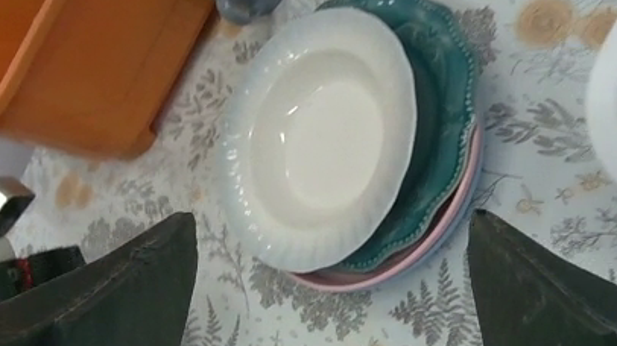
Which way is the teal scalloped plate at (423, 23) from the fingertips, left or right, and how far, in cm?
Right: 5.7 cm
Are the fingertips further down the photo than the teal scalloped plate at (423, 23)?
Yes
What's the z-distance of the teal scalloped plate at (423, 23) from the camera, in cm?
Roughly 40.0 cm
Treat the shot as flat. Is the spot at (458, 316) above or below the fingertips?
Below
